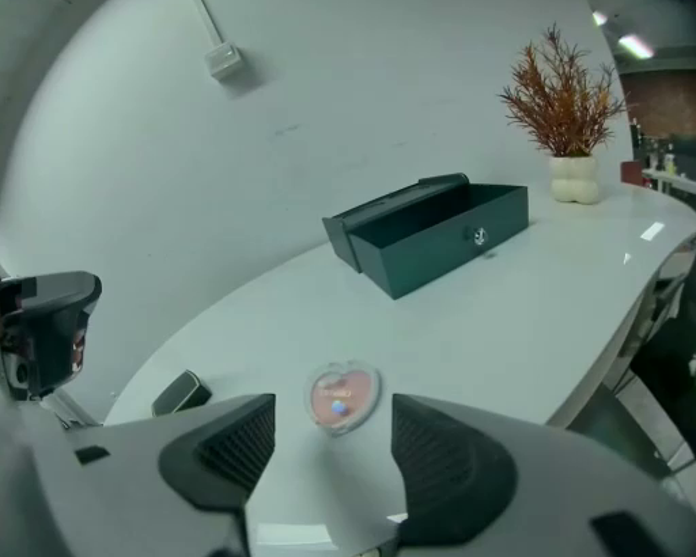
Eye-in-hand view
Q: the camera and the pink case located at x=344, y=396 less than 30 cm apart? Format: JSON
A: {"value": true}
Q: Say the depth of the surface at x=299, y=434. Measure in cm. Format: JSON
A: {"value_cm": 11.3}
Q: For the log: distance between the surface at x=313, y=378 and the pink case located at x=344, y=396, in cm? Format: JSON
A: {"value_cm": 3.3}
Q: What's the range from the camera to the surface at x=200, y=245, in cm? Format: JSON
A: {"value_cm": 52.7}
